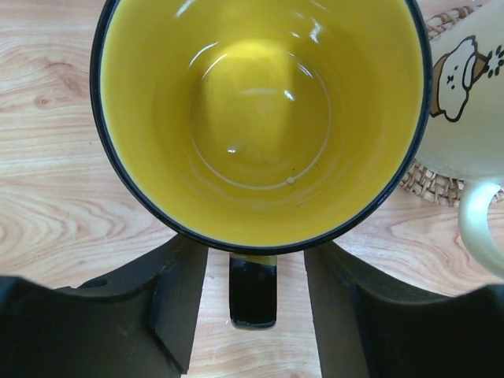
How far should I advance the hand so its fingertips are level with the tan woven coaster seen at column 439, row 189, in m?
0.031 m
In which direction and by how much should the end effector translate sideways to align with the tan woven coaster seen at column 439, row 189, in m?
0.102 m right
